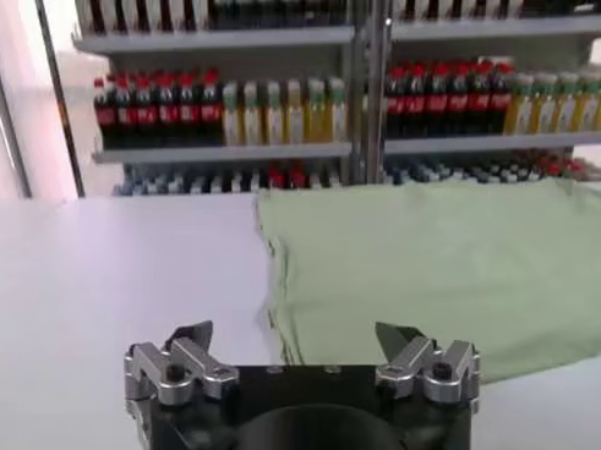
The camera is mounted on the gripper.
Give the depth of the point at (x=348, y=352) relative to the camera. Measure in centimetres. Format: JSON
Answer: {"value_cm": 32.9}
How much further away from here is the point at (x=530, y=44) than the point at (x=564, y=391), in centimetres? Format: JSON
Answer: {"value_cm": 134.2}
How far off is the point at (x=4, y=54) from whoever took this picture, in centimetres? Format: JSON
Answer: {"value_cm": 173.8}
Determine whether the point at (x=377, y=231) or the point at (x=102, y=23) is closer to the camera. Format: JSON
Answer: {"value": "point at (x=377, y=231)"}
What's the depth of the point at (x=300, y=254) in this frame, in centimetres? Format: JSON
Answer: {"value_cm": 48.9}
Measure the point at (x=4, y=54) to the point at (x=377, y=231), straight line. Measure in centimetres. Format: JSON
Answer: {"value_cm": 203.4}
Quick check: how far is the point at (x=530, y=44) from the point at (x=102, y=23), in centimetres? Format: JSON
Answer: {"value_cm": 157.2}
